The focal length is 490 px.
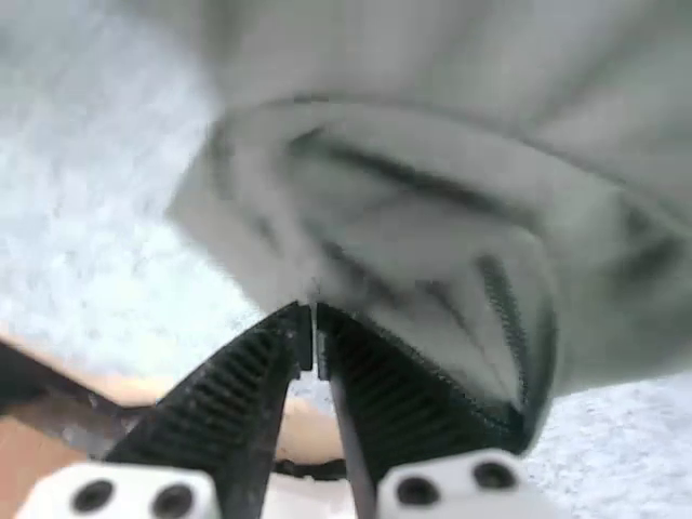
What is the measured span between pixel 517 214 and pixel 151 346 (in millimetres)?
124

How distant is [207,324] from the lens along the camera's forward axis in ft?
0.51

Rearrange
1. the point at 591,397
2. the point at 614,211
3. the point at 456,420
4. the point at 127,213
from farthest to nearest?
the point at 591,397
the point at 127,213
the point at 614,211
the point at 456,420

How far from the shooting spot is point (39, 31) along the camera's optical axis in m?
0.10

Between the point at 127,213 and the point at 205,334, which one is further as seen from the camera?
the point at 205,334

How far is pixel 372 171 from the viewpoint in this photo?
113mm

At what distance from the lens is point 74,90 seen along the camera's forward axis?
0.11 metres

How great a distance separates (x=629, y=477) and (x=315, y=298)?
0.14 metres

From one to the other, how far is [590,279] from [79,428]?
0.20 m

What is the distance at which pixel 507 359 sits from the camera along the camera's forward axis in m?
0.15

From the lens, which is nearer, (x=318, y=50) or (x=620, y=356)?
(x=318, y=50)

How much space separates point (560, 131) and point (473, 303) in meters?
0.05

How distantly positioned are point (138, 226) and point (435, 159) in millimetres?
82

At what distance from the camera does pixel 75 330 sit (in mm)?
165

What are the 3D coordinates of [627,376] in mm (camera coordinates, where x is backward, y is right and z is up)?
(-144, 84, -36)

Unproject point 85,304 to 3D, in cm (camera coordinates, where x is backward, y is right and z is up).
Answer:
(-15.7, -8.1, -1.6)

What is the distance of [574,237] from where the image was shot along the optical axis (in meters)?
0.12

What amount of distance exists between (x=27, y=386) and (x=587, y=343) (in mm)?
195

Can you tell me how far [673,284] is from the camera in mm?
122

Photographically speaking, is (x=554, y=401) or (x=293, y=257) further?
(x=554, y=401)

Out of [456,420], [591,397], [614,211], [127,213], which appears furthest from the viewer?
[591,397]

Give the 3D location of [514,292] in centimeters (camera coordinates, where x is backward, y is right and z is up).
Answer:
(-13.0, 4.6, -1.0)

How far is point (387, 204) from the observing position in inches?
4.65
